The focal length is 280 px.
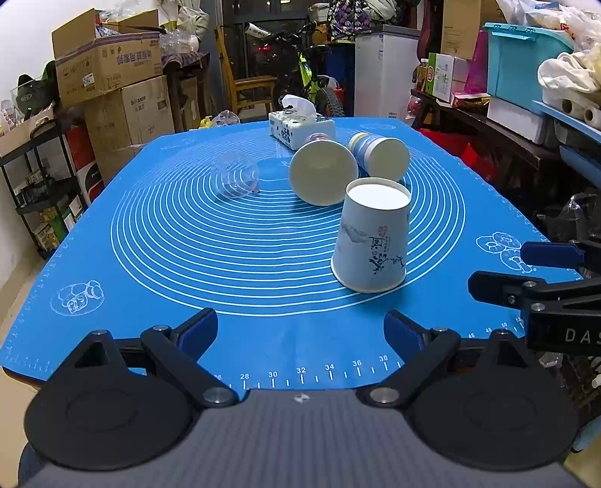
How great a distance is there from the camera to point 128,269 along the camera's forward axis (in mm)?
263

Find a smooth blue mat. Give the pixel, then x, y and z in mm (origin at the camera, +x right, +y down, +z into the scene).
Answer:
(158,262), at (-149, 19, 271)

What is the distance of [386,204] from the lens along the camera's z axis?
0.195 meters

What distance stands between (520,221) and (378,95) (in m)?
1.465

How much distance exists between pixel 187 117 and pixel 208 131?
1.104m

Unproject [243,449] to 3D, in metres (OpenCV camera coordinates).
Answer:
(-0.011, 0.039, 0.043)

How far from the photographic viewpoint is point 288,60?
1.471 metres

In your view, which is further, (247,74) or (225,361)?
(247,74)

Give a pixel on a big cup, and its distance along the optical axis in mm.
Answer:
(323, 172), 319 mm

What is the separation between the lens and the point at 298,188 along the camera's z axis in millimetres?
329

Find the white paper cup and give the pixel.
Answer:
(372, 239)

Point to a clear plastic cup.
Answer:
(237, 178)

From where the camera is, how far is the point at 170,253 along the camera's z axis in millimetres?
281

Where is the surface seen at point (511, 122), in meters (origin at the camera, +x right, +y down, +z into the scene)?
(0.664, -0.386, 0.651)

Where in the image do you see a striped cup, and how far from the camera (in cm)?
(380, 153), 35.5 cm

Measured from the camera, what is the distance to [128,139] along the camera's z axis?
929 millimetres

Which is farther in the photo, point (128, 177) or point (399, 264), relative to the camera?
point (128, 177)

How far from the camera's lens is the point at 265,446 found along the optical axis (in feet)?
0.145

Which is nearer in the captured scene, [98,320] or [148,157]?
[98,320]

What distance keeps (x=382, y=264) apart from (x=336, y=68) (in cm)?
240.7

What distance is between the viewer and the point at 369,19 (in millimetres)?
1596

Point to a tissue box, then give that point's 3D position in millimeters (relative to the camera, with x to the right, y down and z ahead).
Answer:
[299, 127], at (-1, -205, 471)

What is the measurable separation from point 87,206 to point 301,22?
281.9 centimetres
